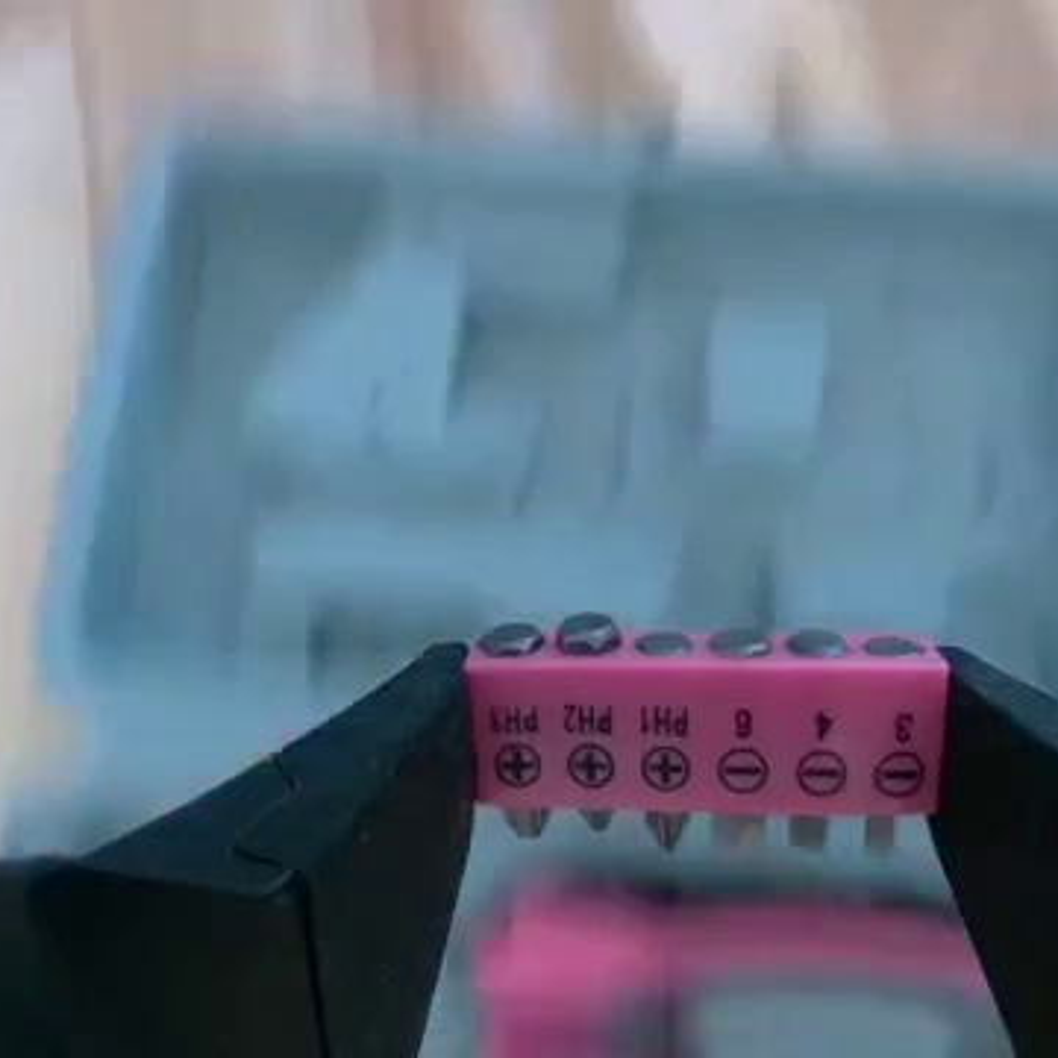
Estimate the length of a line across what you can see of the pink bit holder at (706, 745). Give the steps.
Real span: about 1.7 cm
Edge pixels: (701, 808), (708, 635)
Span in pixels = sqrt((708 - 701)^2 + (808 - 635)^2) = 173 px
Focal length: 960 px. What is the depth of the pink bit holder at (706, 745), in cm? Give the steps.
Depth = focal length * real span / span in pixels = 960 * 1.7 / 173 = 9.4 cm
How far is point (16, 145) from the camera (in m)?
0.218
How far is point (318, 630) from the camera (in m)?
0.177
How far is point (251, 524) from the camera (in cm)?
18.4
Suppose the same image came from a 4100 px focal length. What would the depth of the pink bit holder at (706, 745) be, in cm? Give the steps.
Depth = focal length * real span / span in pixels = 4100 * 1.7 / 173 = 40.3 cm
